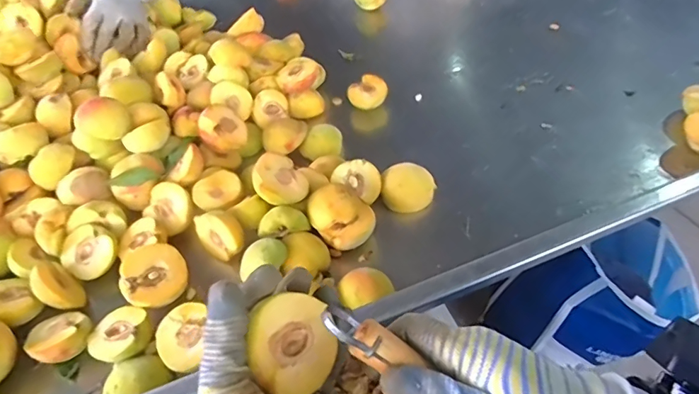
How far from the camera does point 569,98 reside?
679mm

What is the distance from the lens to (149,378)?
0.418 m

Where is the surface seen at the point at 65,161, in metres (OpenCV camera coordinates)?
(-0.342, -0.042, 0.564)

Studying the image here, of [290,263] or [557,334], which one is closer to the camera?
[290,263]

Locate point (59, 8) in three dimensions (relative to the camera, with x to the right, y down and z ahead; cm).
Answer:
(-44.1, -28.6, 71.2)

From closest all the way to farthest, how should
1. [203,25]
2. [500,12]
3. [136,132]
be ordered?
[136,132] → [203,25] → [500,12]

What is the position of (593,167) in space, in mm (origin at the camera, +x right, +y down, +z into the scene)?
(313, -38, 600)

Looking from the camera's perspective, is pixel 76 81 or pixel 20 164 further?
pixel 76 81

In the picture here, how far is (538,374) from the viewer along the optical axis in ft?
0.848

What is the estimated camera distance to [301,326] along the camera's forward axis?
11.59 inches

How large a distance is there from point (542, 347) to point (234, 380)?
59.6 cm

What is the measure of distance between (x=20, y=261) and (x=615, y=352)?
0.753 meters

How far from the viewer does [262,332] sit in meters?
0.280

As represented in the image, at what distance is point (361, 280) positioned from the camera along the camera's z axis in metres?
0.463

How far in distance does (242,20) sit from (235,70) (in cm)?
15.7

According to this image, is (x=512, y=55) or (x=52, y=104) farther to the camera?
(x=512, y=55)

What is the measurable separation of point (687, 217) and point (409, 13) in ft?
2.877

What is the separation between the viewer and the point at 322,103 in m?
0.694

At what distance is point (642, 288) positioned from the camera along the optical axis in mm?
672

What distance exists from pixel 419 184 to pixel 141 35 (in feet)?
1.756

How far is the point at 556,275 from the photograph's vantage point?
67.0cm

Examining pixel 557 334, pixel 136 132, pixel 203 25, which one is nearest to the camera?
pixel 136 132

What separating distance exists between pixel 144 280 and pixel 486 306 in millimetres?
578
